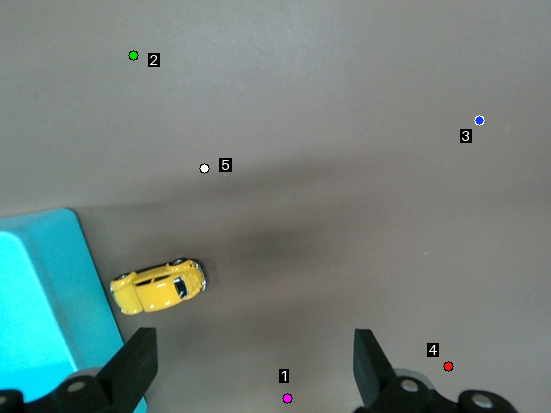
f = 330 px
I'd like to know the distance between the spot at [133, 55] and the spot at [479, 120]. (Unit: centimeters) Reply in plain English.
Around 37.8 cm, point to point.
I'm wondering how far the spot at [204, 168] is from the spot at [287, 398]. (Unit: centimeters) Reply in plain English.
Just about 34.5 cm.
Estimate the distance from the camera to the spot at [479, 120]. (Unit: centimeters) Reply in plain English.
The depth is 37.3 cm.
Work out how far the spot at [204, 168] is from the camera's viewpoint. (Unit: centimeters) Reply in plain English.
I'd say 37.0 cm.
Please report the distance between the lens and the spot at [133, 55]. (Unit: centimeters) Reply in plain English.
I'd estimate 33.2 cm.
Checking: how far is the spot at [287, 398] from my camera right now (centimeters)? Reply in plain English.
It's roughly 47.2 cm from the lens.
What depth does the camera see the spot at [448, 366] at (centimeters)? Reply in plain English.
I'd say 47.4 cm.
